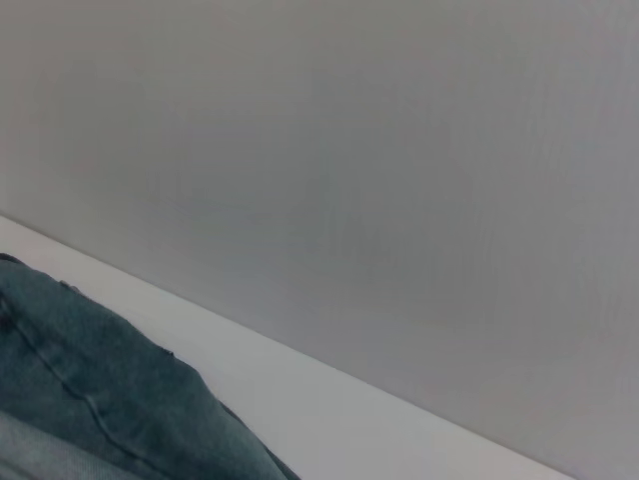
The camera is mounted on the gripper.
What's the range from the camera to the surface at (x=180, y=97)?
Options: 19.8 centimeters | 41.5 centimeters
41.5 centimeters

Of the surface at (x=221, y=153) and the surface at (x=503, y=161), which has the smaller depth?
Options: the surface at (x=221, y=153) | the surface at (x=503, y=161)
the surface at (x=503, y=161)

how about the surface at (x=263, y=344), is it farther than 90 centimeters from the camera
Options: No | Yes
No

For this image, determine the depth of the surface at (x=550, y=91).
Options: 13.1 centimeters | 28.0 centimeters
28.0 centimeters

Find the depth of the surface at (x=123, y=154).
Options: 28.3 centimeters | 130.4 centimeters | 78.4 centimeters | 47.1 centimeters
47.1 centimeters

